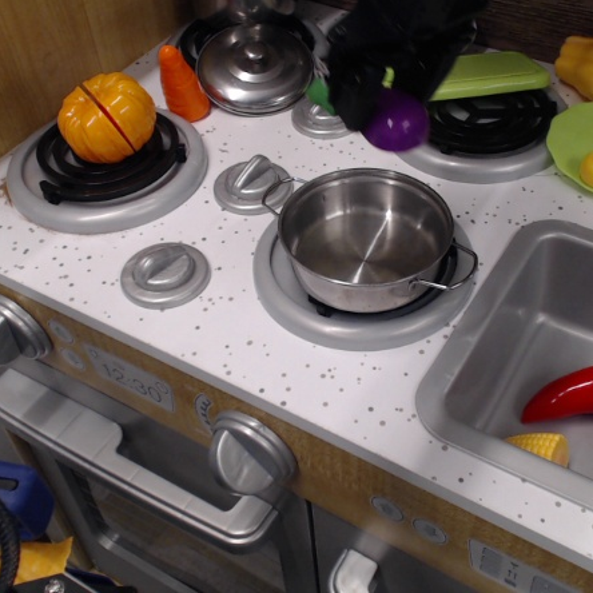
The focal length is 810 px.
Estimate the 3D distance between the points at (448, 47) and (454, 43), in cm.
0.4
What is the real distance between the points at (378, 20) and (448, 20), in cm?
3.9
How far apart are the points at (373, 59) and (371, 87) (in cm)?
1.6
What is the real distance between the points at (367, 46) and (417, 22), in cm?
2.7
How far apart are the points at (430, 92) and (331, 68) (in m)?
0.08
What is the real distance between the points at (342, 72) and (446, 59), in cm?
6.5
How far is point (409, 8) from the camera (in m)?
0.39
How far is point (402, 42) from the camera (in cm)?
42.9
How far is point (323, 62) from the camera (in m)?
0.40
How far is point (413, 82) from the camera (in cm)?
46.5
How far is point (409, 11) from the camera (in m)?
0.39
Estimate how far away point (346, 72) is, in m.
0.41
